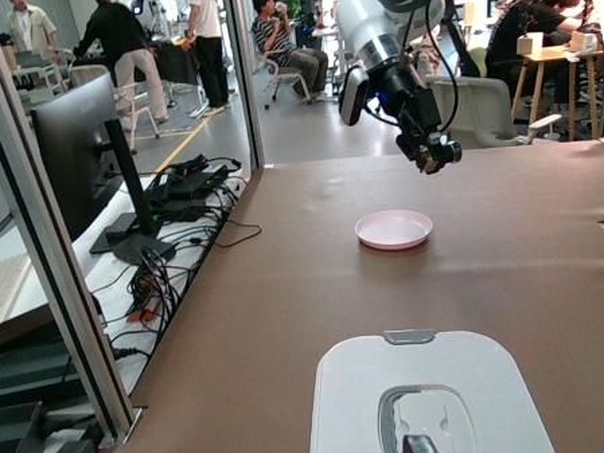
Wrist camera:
Prompt: Need the closer of pixel column 427, row 409 and the pink plate @ column 393, row 230 to the camera.
Response: pixel column 427, row 409

Prompt: Could you work out the distance between the pink plate @ column 393, row 230 and pixel column 205, row 429 in inches? Just the number.
Response: 26.2

Prompt: Now find how far pixel column 89, row 175 is from pixel column 261, row 291. Use inches. Just the number.
Response: 20.0

Prompt: I want to know how far pixel column 89, row 175 is from the camera. Use inches. Just the number.
Response: 48.3

Prompt: Give the depth of pixel column 101, row 362 relative to the camera. Use inches. Just the number.
Response: 27.9

Prompt: What's the camera's distance to pixel column 267, row 258 in inches? Just the number.
Response: 48.6

Prompt: Guess how far pixel column 261, row 291 is from the lens. Use inches. Just the number.
Response: 43.4

Prompt: I need to know: is pixel column 428, row 266 over 20 inches from the camera?
Response: Yes

